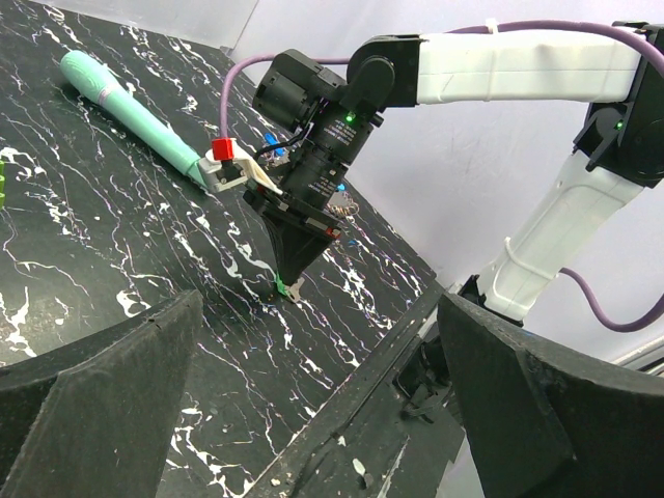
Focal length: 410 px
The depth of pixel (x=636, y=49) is 32 centimetres.
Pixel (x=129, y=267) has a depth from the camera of 39 centimetres.
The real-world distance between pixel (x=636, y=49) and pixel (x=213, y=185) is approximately 37 centimetres.
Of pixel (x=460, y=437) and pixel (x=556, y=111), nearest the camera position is pixel (x=460, y=437).
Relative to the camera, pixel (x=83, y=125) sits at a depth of 48 centimetres.
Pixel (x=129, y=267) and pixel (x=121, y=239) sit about 4 centimetres from each other.
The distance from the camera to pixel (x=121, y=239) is 41 centimetres.
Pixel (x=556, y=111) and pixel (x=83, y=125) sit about 71 centimetres from each other.
